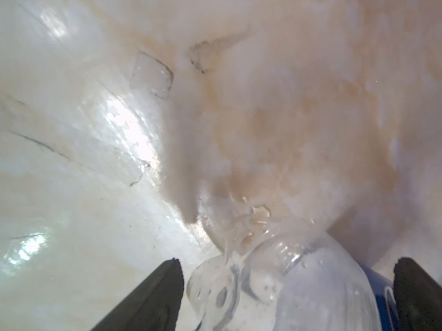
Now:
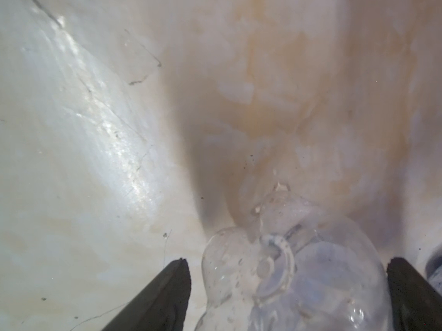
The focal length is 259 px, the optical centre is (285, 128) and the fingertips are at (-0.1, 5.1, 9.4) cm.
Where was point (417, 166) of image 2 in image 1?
[414, 188]
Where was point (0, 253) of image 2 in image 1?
out of view
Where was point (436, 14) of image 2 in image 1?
[381, 53]
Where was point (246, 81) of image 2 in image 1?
[221, 158]
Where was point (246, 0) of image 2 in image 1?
[202, 98]
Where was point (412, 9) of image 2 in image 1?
[356, 57]
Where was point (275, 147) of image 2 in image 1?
[265, 204]
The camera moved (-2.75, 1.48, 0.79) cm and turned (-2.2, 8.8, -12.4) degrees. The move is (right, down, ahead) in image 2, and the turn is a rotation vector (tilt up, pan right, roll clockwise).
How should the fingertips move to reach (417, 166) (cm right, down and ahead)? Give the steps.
Same point in image 1: (414, 188)
Lens distortion: small
Without the rotation = (414, 188) rotated by (2.2, -8.8, 12.4) degrees = (353, 195)
Disparity in x = 353 - 417 = -64 px
Pixels from centre = 353 - 285 = 68 px
Depth = (focal length * move right - pixels from centre * move ahead) / disparity = (259 * (-2.75) - 68 * 0.79) / (-64) = (-712.25 - 53.72) / (-64) = -765.97 / (-64) = 12.0 cm
Right of the camera = (x - centre x) * depth / focal length = (417 - 285) * 12.0 / 259 = 6.1 cm
Down from the camera = (y - centre y) * depth / focal length = (166 - 128) * 12.0 / 259 = 1.8 cm
From the fingertips = (right, down, depth) - fingertips = (6.1, 1.8, 12.0) - (-0.1, 5.1, 9.4) = (6.2, -3.3, 2.6) cm
Between the fingers? no
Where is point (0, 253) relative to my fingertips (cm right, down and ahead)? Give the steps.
Same point in image 1: out of view, so can't triangulate
Depth by eye ≈ 9.6 cm
Right of the camera ≈ -10.6 cm
Down from the camera ≈ 4.4 cm
From the fingertips = (right, down, depth) - fingertips = (-10.6, 4.4, 9.6) - (-0.1, 5.1, 9.4) = (-10.5, -0.7, 0.2) cm
Between the fingers? no
